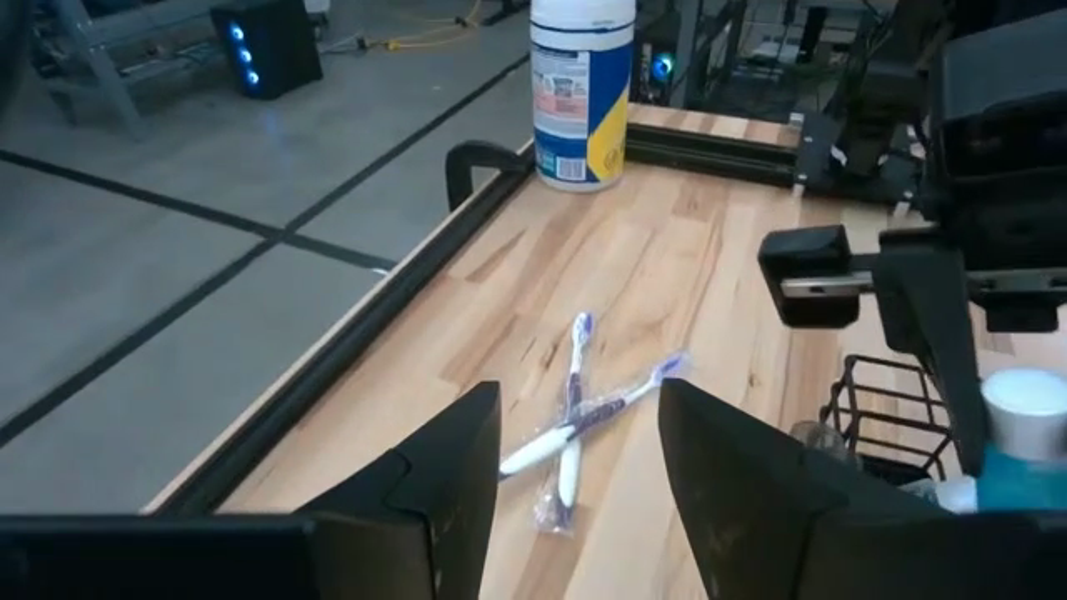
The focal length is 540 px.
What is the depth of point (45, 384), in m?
1.59
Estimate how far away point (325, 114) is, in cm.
308.0
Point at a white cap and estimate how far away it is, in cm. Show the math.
Location: (1024, 392)
Edge pixels: (1024, 369), (1024, 459)
Span in the image = 459 - 369 = 90 px
Physical span ≈ 3.0 cm
Depth = focal length · physical span / span in the image = 540 · 3.0 / 90 = 18.0 cm
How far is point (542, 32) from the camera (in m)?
0.55
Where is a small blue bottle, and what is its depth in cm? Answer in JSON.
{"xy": [1024, 467], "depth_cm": 17.0}
